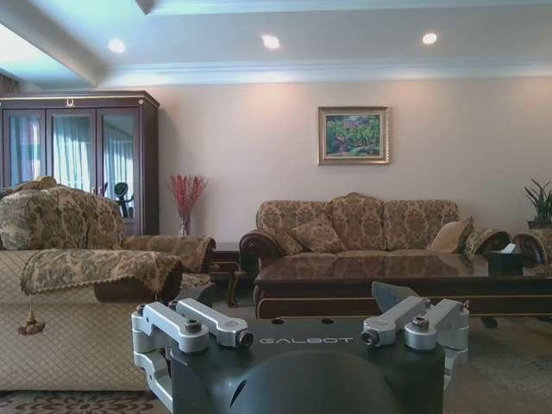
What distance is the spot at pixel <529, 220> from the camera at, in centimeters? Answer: 369.6 centimeters
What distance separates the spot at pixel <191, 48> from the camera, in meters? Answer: 3.414 meters
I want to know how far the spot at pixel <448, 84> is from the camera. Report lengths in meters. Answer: 3.736 meters
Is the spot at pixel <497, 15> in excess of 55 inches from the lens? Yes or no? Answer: Yes
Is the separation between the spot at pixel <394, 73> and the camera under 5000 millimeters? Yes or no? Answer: Yes
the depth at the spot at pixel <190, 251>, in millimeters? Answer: 2280 millimeters
